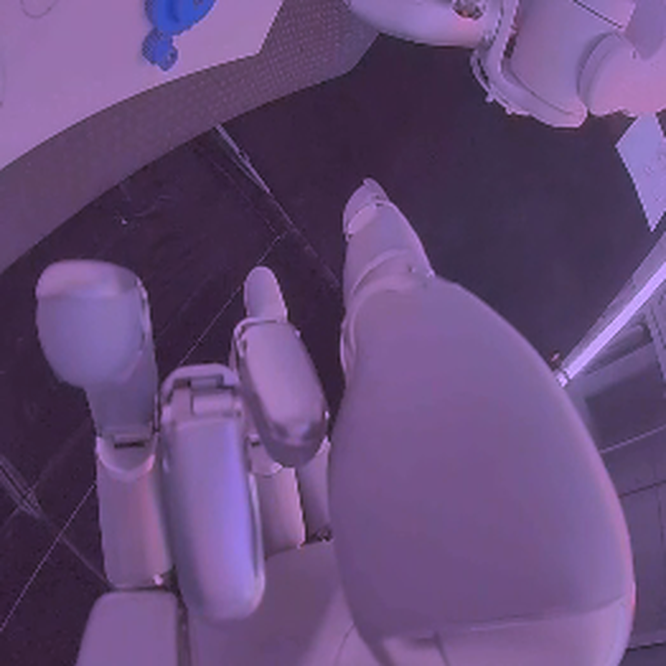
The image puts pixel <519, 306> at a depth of 1033 millimeters.
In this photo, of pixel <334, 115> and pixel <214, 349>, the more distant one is pixel <334, 115>.
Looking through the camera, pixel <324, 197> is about 1017 millimeters away.
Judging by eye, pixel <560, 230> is 925 millimeters from the camera.
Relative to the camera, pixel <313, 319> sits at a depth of 1011 millimeters.
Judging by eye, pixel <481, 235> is 980 millimeters from the camera.
